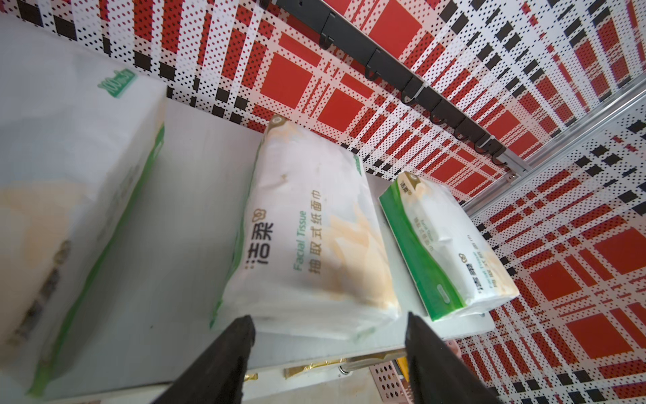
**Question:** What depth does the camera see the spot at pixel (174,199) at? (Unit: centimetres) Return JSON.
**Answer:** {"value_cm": 14.8}

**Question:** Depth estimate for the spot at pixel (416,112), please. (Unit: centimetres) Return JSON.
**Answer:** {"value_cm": 47.5}

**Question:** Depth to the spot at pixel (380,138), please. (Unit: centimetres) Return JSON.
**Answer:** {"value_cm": 51.8}

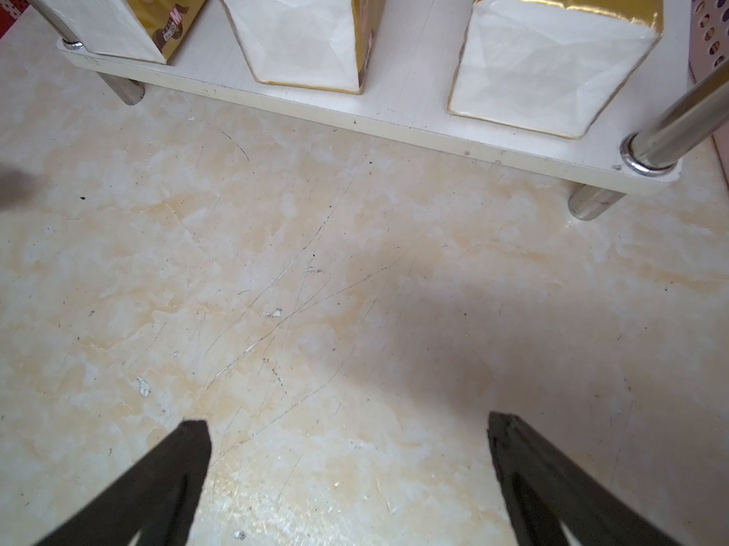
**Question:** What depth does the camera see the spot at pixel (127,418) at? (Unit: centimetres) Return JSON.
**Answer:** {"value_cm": 23.0}

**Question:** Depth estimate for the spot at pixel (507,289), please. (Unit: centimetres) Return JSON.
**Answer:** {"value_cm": 24.8}

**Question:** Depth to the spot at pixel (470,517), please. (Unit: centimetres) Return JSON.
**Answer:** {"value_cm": 20.6}

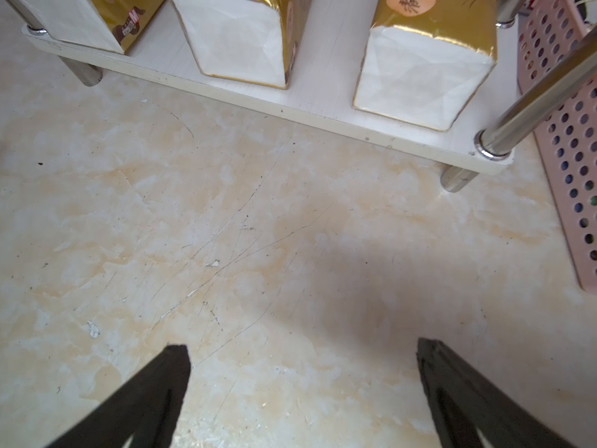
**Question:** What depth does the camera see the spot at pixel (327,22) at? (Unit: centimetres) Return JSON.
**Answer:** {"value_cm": 26.5}

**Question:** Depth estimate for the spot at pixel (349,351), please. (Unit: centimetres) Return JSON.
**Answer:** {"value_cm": 22.5}

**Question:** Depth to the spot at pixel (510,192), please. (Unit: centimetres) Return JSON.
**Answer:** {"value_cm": 27.5}

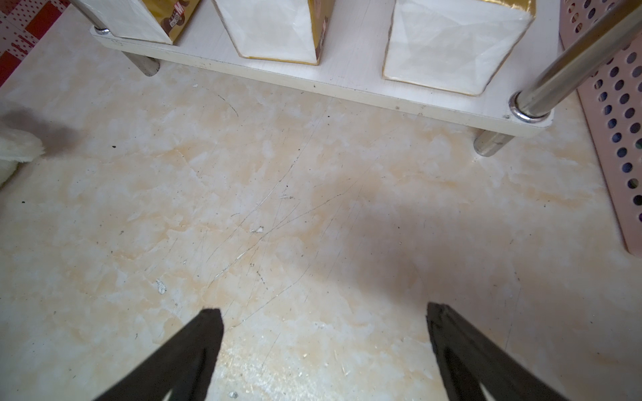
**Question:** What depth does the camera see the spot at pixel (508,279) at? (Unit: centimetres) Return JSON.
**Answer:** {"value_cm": 21.4}

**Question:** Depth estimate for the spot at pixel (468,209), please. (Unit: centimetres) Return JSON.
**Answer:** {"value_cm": 23.6}

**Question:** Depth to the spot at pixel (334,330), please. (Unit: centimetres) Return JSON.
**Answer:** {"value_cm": 21.5}

